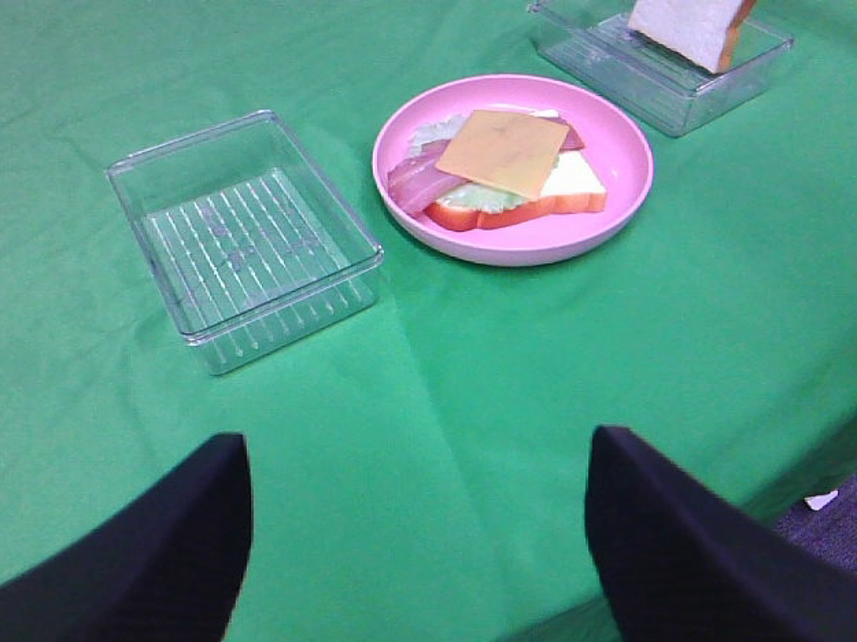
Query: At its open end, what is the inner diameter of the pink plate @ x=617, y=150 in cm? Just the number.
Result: 18.7
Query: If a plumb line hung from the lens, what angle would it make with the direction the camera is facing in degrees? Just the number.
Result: 39
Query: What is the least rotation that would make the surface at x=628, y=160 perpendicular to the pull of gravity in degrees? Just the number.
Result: 42
